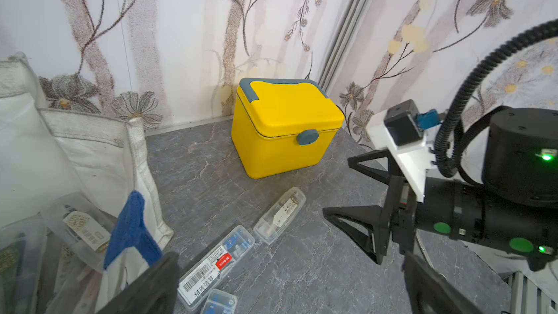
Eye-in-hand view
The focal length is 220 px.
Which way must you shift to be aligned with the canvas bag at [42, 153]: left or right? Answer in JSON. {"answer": "left"}
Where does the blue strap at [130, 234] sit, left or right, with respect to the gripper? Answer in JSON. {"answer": "left"}
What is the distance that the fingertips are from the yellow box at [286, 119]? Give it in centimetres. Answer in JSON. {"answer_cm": 32.0}
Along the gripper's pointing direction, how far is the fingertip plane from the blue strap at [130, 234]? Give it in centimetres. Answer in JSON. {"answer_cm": 3.8}
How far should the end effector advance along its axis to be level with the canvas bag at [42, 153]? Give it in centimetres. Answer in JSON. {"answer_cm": 14.9}
